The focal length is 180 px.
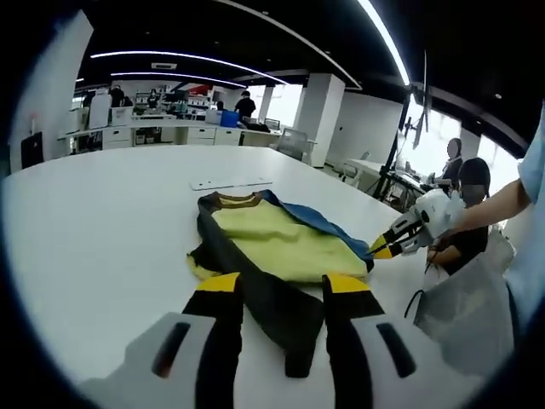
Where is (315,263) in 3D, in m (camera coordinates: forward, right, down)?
(0.286, 0.059, 0.108)

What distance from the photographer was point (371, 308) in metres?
0.07

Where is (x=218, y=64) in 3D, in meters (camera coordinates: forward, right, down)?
(4.279, -1.992, -4.311)

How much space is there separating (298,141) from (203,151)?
2.37 meters

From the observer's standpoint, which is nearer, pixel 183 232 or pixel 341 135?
pixel 183 232

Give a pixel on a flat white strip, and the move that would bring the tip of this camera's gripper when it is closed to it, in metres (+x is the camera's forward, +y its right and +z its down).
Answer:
(230,183), offset (0.420, -0.155, -0.100)

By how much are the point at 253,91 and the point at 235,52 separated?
2771mm

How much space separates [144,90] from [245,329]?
7.16 metres

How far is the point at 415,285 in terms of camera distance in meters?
0.28

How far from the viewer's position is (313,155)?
4.50 metres

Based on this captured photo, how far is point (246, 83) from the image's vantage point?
5959 millimetres

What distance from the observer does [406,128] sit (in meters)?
1.46

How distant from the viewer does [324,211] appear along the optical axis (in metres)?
0.52

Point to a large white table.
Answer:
(111, 221)

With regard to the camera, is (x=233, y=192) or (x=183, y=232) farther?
(x=233, y=192)

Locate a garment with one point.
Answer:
(276, 246)

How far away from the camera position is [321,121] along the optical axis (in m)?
4.10

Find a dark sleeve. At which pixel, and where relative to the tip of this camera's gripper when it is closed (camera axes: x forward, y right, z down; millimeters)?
[284,320], offset (40, 7, 82)

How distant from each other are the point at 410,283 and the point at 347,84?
5509 mm

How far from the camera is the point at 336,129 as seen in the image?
499.2 cm

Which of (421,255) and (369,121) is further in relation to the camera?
(369,121)
